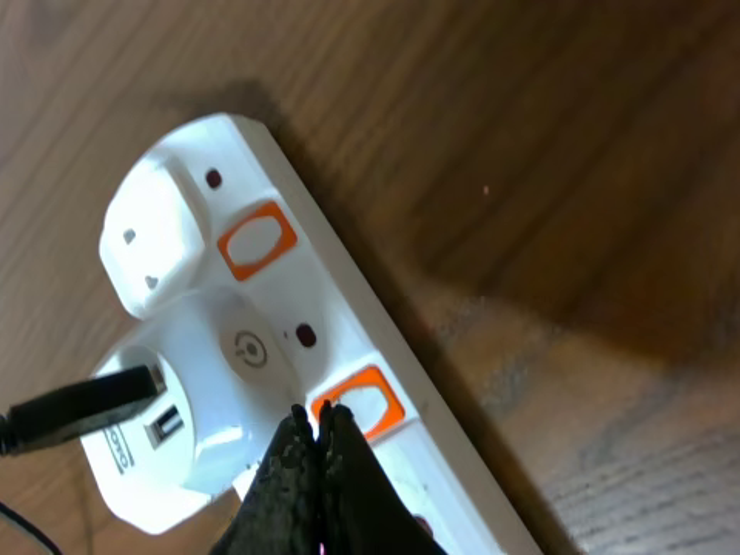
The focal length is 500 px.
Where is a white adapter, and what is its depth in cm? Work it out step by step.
Position in the image: (265, 333)
Endpoints: (106, 502), (389, 320)
Apparent size = sqrt((389 - 106)**2 + (502 - 320)**2) = 336 px
True size ~ 9.2 cm
Depth = focal length * true size / apparent size = 500 * 9.2 / 336 = 13.7 cm
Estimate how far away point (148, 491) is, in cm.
12.8
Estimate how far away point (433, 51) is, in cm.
13.4
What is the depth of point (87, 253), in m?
0.234
